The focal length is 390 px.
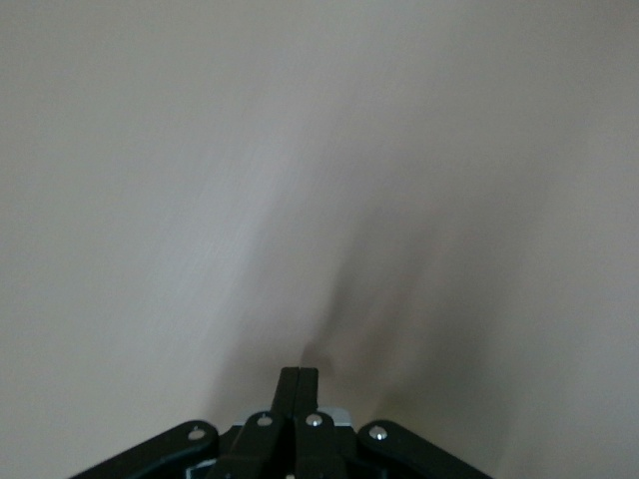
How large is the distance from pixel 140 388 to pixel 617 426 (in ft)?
0.796

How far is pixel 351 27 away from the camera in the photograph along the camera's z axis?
178 mm

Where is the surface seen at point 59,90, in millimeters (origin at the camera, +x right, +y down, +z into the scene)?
(-120, -70, 175)

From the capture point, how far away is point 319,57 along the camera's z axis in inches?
7.05

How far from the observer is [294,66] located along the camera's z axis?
7.06 inches

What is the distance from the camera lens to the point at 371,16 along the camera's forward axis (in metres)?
0.179

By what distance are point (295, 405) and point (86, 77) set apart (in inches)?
6.68

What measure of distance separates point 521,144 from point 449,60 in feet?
0.173

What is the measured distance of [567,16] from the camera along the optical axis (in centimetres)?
18.1

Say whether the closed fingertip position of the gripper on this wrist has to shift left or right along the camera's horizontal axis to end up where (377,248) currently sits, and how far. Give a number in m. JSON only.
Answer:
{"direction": "right", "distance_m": 0.037}

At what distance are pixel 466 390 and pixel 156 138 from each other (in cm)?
19.5

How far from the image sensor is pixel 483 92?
0.183m

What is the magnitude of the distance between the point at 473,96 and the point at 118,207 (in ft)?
0.576

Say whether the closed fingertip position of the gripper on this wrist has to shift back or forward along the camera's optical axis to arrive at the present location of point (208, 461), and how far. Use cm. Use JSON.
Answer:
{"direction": "back", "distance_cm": 5.9}

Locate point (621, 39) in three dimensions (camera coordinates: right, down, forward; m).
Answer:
(0.141, -0.097, 0.182)

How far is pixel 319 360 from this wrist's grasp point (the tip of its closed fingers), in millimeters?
28

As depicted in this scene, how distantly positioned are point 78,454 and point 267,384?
9.9 cm

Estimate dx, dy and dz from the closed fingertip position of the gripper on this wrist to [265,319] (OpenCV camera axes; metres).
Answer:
(-0.018, -0.025, 0.024)

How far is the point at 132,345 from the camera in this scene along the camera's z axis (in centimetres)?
18.6

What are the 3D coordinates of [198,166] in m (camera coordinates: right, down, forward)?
(-0.058, -0.036, 0.181)

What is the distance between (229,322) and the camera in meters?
0.188

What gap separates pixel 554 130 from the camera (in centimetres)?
18.5
